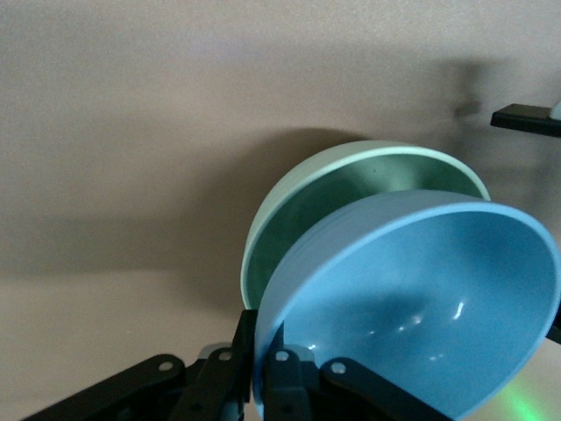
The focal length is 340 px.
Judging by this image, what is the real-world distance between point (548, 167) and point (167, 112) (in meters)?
0.242

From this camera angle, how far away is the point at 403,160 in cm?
17.7

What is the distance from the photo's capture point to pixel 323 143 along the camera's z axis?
188 millimetres

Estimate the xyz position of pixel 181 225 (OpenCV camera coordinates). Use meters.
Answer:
(-0.060, 0.007, 0.200)

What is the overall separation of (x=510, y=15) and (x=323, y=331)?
19.0 centimetres

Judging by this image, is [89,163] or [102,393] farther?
[89,163]

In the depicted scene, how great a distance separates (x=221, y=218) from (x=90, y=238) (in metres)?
0.075

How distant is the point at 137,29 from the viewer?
0.147 meters

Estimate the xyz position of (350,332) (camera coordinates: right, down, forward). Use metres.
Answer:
(0.037, 0.066, 0.188)

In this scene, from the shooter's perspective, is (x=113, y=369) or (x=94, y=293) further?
(x=113, y=369)

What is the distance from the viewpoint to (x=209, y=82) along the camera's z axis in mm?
163

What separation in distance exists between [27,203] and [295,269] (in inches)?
5.94

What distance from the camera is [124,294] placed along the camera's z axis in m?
0.218

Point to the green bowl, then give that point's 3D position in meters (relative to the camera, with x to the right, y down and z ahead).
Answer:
[302,210], at (0.011, -0.002, 0.193)

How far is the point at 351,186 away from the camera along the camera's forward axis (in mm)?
187

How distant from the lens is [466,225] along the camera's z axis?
0.158 metres

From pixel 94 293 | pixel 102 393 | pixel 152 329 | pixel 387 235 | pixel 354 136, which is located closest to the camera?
pixel 102 393

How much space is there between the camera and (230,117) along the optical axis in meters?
0.173

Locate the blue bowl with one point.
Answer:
(421, 307)
